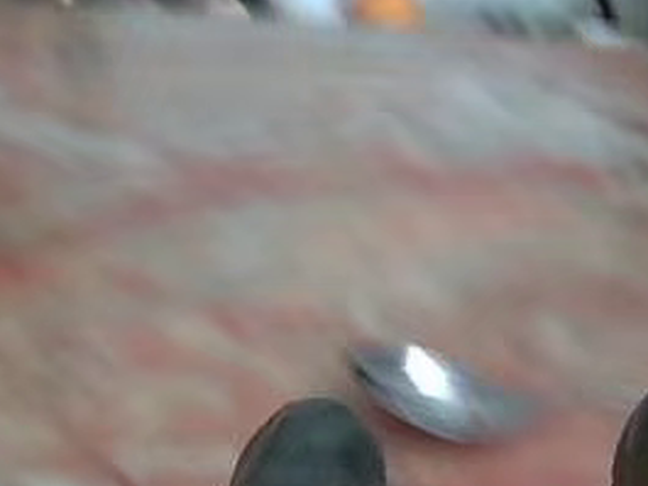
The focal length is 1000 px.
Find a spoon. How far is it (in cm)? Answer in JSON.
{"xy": [421, 387], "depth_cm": 30.2}
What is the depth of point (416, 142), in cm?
55.9
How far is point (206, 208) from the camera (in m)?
0.45
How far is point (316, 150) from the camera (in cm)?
53.4
